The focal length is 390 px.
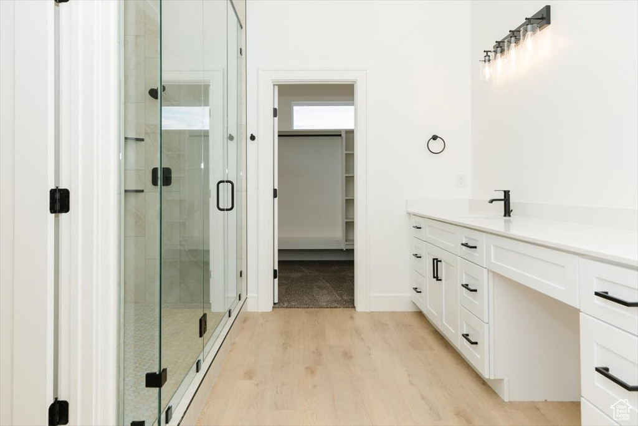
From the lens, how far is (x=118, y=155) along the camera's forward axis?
4.04 ft

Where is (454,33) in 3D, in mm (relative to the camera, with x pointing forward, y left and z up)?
(3361, -1176, 1558)

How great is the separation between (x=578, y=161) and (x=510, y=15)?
1.29 m

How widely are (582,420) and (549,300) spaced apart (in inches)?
28.7

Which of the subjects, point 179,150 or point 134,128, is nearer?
point 134,128

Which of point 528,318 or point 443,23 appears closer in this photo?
point 528,318

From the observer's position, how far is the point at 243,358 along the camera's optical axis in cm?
241

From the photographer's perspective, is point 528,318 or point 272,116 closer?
point 528,318

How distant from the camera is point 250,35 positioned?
3.36m

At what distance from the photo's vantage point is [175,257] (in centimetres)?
161

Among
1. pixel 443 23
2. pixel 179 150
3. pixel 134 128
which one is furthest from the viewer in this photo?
pixel 443 23

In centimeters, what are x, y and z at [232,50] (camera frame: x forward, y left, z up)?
(281, 63, 118)

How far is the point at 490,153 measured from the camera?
10.0ft

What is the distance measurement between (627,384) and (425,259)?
75.5 inches

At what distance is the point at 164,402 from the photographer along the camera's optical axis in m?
1.45

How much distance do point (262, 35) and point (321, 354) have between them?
264 cm

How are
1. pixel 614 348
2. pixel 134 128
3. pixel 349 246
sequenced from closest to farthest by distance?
pixel 614 348 < pixel 134 128 < pixel 349 246

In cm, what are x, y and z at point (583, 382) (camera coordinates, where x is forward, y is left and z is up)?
(121, -83, -53)

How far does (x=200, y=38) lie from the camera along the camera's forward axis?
1968 millimetres

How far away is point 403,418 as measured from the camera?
1730 millimetres

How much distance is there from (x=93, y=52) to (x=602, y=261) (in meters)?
1.62

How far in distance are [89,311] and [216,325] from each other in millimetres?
1217

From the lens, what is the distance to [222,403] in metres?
1.88
